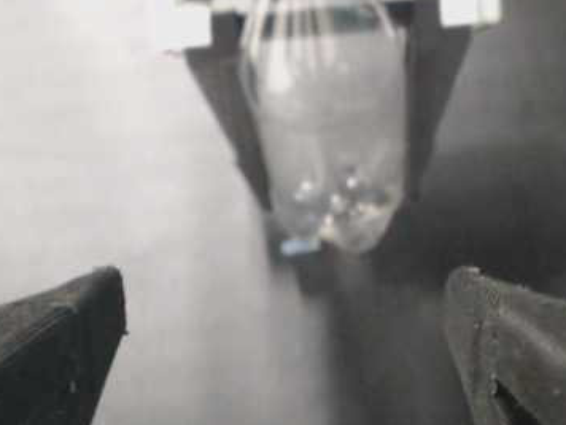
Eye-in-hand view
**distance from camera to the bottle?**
16.2 in.

